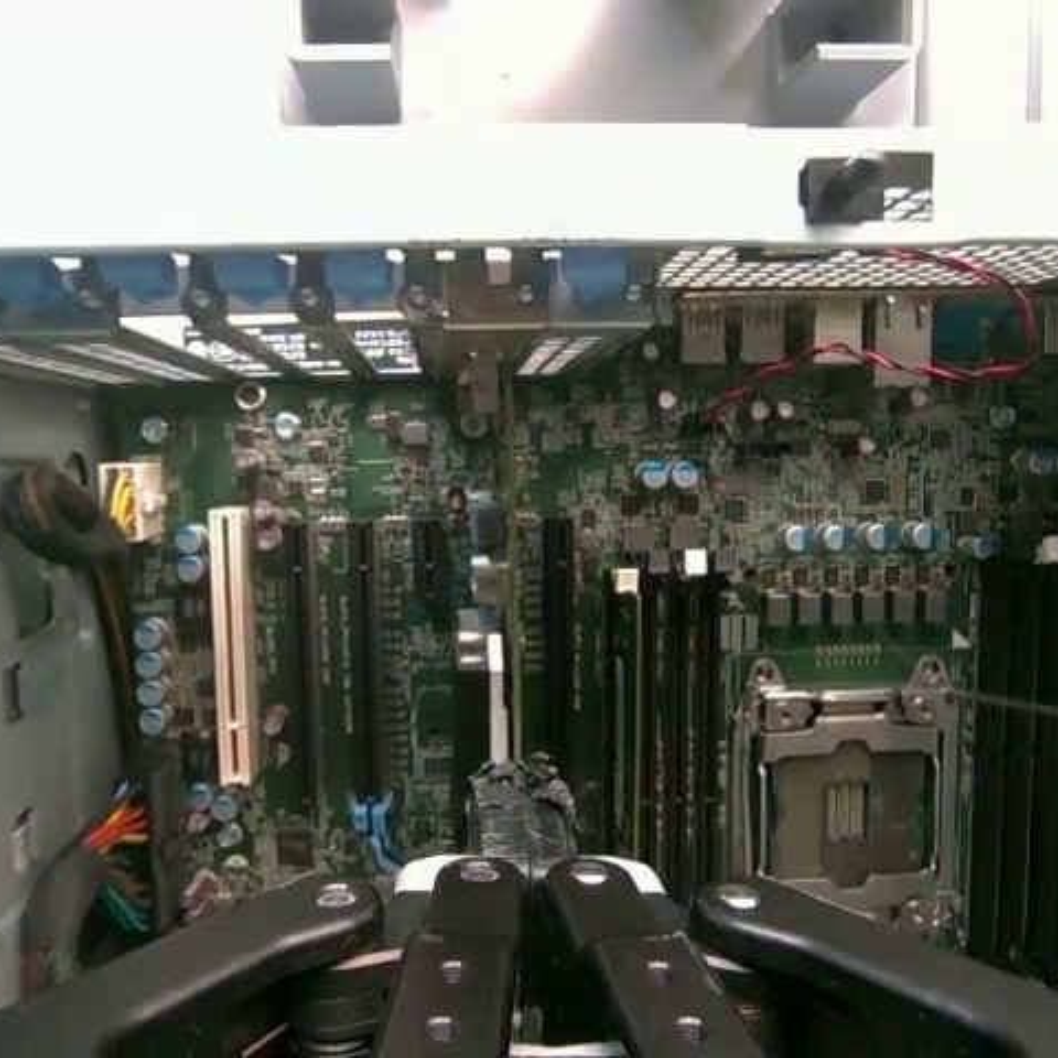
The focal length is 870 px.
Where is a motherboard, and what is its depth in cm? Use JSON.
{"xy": [618, 574], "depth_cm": 26.0}
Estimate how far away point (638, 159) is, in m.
0.122
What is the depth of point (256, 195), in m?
0.121
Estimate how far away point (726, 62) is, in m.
0.281
